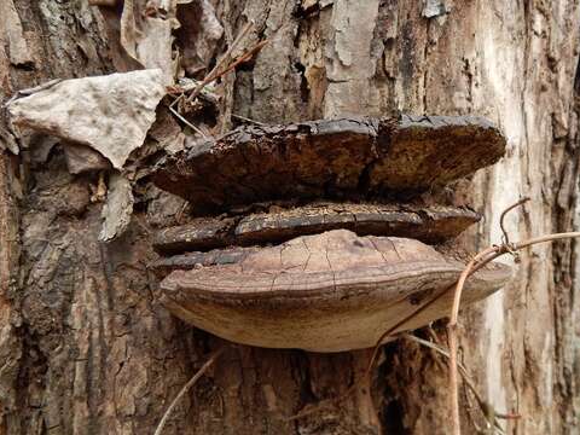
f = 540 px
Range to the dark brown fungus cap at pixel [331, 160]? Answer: 239 millimetres.
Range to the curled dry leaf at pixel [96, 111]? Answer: 314 millimetres.
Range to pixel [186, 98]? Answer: 341 millimetres.
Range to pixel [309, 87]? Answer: 332 millimetres.
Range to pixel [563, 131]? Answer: 401 millimetres.
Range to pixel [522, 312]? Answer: 377 millimetres.
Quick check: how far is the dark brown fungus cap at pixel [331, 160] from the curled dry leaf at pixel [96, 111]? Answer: 158 millimetres.
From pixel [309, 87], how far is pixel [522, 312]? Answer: 211 millimetres.
